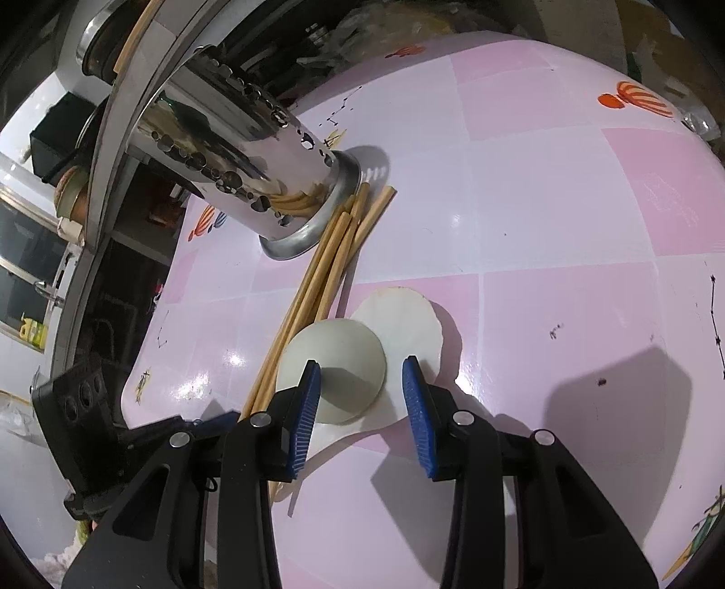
* **camera depth of pixel (160, 432):** 0.17 m
* **camera depth of pixel (219, 398):** 0.22 m
* **further back: pixel (450, 320) or pixel (214, 342):** pixel (214, 342)
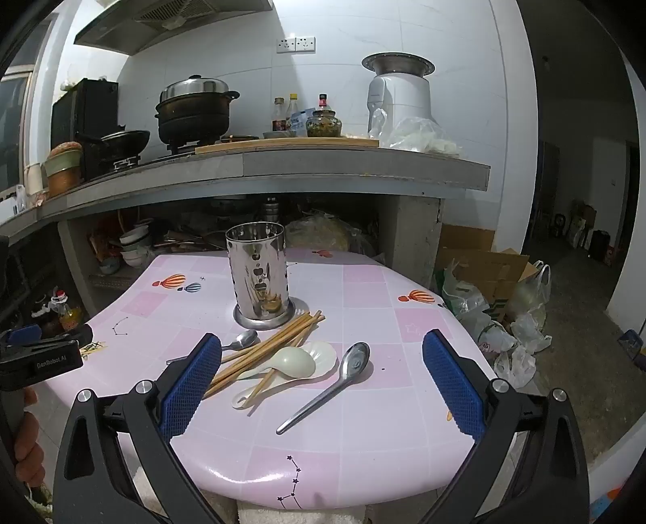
* **camera depth of pixel (197, 71):** 0.83 m
* **camera depth of pixel (406, 78):** 0.63 m
* **further back: pixel (146, 285) or pixel (271, 459):** pixel (146, 285)
